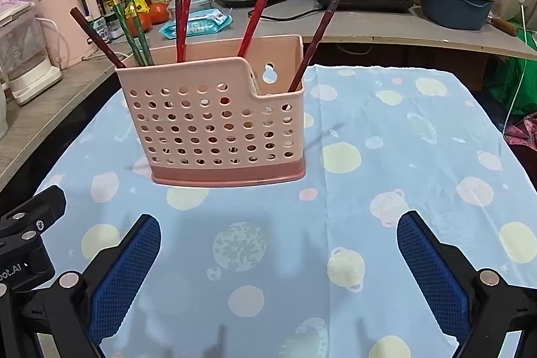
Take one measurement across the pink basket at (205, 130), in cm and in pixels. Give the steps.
Real size ≈ 15.9 cm
Opposite edges: (208, 41), (217, 186)
Apparent size = sqrt((217 - 208)^2 + (186 - 41)^2) = 145 px
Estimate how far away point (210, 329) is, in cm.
19.6
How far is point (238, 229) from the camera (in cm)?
27.3
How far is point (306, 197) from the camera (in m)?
0.300
